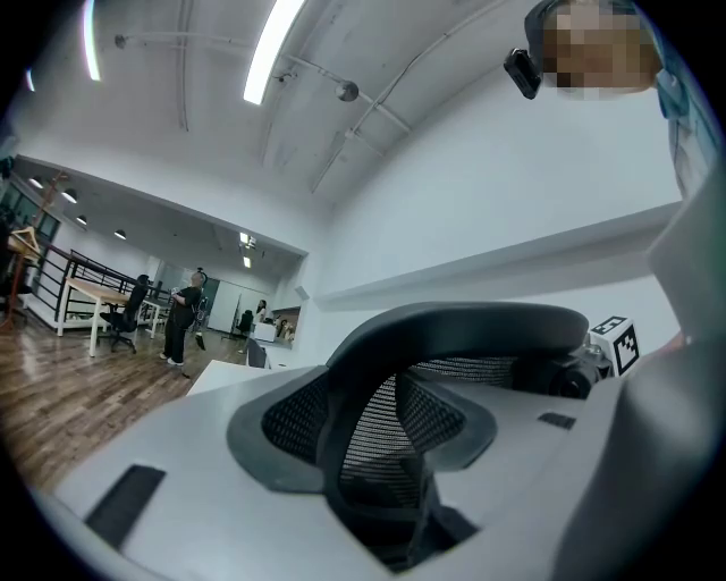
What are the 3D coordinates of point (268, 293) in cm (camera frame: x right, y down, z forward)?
(-275.9, 19.5, 469.2)

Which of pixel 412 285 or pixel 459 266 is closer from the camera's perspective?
pixel 459 266

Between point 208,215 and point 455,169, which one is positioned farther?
point 208,215

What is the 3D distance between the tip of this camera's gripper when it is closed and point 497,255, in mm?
748

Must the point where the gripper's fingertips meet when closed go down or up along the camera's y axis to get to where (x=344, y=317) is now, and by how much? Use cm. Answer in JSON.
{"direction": "down", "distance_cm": 24.8}

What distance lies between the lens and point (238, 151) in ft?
6.04

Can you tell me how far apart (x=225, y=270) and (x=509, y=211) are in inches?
218.74

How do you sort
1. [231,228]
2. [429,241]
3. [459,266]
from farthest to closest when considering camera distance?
1. [231,228]
2. [429,241]
3. [459,266]

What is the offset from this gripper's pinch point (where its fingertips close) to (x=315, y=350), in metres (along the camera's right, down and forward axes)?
(-0.571, 0.725, 1.883)

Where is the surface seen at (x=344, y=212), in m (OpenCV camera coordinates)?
(-0.230, -0.970, 2.135)

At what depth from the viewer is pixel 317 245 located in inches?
94.25

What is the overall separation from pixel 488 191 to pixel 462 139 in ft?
1.76

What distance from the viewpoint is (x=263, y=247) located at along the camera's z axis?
3.91m

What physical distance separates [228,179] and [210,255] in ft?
10.31

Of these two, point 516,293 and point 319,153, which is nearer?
point 516,293

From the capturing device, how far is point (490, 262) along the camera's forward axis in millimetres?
648

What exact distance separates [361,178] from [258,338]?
263.2cm

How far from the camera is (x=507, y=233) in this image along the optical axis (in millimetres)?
522

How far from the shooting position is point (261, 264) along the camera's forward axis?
458.2 centimetres

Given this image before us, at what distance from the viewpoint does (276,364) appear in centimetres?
118.5

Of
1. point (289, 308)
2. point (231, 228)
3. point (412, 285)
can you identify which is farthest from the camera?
point (289, 308)

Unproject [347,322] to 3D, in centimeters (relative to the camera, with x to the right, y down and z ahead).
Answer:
(-13.3, 34.1, 158.8)

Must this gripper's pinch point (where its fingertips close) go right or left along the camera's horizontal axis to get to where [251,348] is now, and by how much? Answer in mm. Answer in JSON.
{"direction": "left", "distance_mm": 1403}

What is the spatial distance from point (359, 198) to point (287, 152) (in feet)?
4.27

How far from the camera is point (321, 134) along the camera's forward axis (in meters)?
1.65

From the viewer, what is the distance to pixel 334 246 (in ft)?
6.71

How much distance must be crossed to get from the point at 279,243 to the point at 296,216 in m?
0.48
